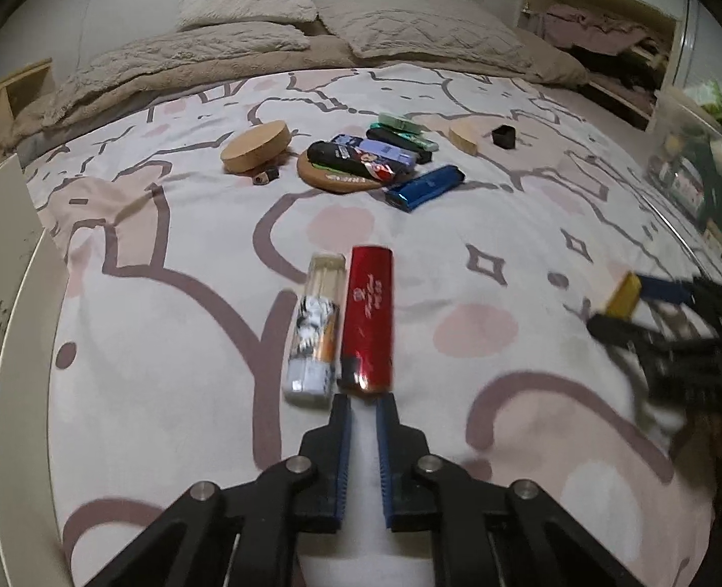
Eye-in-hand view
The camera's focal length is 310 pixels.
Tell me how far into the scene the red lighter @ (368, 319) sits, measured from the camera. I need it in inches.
5.3 in
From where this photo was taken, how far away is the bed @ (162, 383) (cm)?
11.8 cm
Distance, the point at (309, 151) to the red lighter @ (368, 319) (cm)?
16.7 cm
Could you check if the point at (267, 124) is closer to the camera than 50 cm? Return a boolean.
true
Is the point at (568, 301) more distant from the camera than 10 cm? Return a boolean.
true
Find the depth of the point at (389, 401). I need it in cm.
11.1 cm
